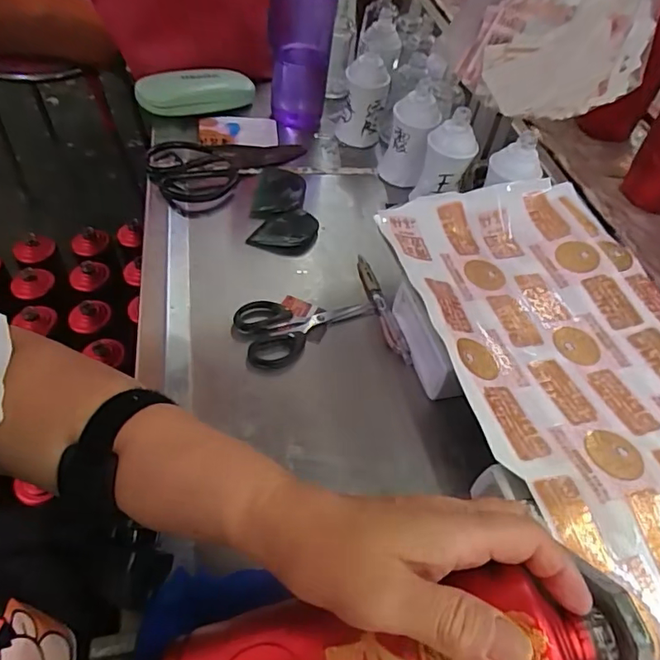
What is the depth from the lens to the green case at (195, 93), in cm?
68.1
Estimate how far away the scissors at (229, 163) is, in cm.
62.5
